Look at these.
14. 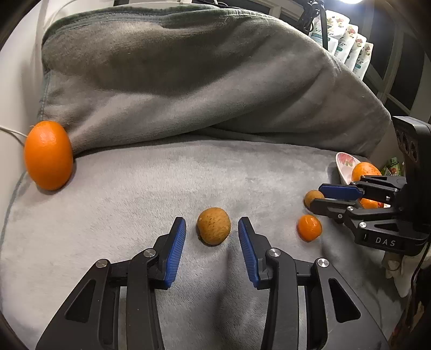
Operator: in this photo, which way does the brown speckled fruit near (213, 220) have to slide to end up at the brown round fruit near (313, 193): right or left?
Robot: right
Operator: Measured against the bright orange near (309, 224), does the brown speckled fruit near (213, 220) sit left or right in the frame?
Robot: left
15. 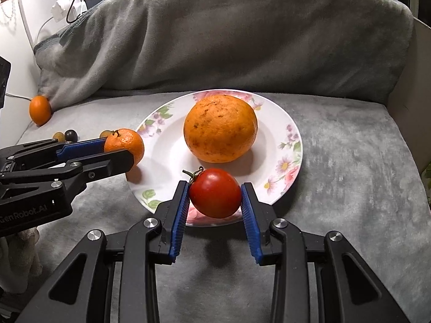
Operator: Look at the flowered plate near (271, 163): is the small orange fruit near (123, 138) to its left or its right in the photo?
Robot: left
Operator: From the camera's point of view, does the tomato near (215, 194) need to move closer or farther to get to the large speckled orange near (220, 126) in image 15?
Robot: farther
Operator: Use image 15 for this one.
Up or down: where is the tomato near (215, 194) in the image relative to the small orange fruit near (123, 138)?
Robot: down
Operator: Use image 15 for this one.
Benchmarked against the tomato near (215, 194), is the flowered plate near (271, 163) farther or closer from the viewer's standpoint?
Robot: farther
